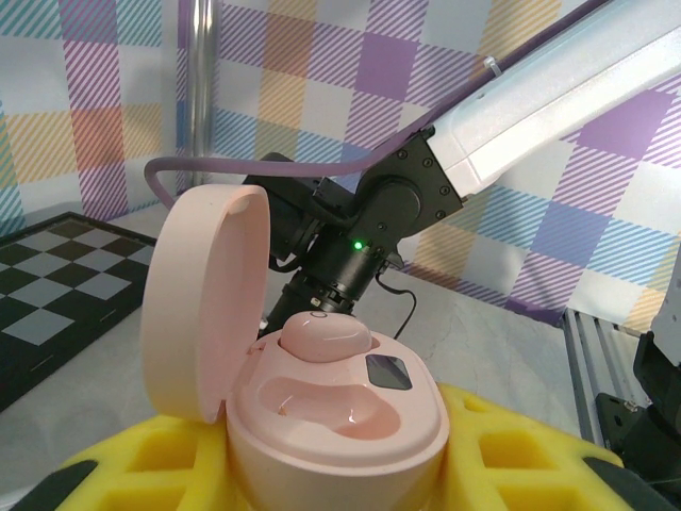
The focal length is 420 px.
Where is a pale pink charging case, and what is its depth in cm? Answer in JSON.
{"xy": [322, 439], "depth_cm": 5.9}
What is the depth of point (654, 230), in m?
0.61
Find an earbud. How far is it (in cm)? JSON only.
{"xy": [317, 335], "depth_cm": 8.6}
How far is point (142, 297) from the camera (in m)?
0.49
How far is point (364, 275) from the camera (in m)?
0.32
